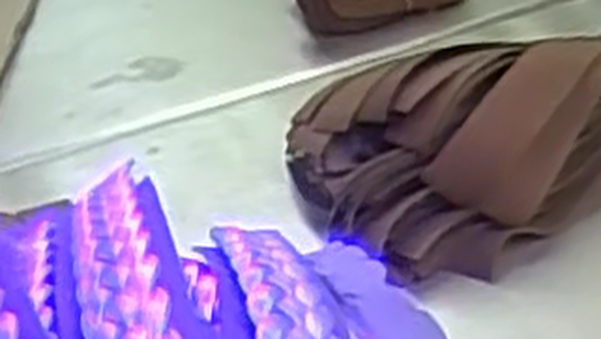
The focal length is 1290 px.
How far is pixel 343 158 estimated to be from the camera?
1.376 feet

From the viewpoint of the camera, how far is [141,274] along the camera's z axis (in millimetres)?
189

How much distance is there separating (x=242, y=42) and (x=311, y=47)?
0.038 metres

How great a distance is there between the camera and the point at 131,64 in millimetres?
527

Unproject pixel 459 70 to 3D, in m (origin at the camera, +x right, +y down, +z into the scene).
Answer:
(0.049, -0.031, 0.398)

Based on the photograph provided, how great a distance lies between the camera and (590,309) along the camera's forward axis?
0.375 meters

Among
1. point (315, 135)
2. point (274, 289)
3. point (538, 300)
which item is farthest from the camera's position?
point (315, 135)

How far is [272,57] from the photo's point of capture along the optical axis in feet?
1.697

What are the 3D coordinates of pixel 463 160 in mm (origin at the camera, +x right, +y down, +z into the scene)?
(49, -3, 388)

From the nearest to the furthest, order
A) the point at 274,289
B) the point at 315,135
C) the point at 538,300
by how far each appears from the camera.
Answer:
the point at 274,289 < the point at 538,300 < the point at 315,135

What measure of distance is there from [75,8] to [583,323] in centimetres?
32.3

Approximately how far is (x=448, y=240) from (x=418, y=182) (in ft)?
0.065

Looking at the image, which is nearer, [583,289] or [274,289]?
[274,289]

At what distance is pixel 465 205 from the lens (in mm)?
390

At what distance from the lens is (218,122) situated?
495 millimetres

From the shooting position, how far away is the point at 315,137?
0.421m

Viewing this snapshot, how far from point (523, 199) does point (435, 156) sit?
29 mm

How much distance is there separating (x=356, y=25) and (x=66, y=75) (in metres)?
0.124

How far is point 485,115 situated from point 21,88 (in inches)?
8.84

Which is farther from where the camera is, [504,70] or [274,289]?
[504,70]

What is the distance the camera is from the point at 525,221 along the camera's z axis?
0.391m

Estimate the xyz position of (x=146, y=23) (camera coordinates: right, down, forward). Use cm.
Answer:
(-6.9, -6.6, 58.2)
